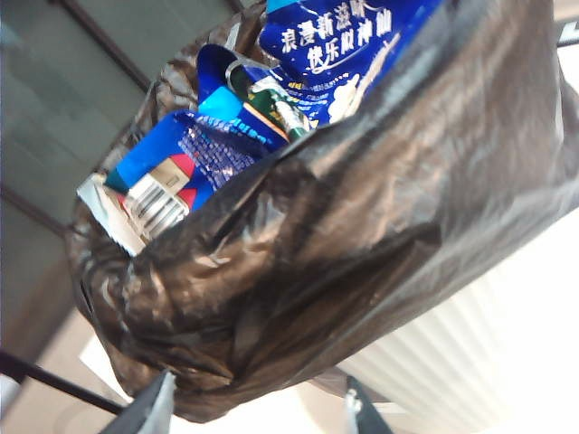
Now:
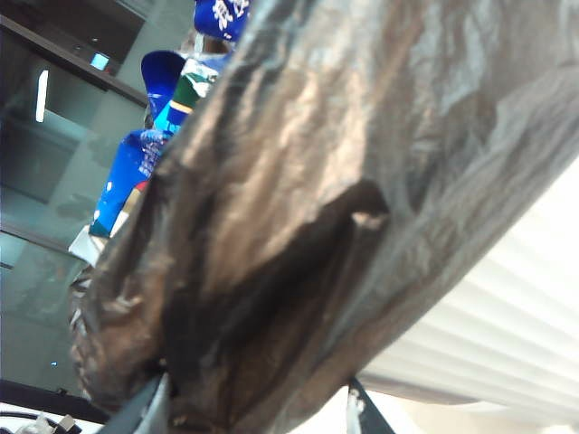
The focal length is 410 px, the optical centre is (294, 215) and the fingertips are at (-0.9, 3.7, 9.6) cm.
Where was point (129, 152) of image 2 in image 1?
[174, 127]
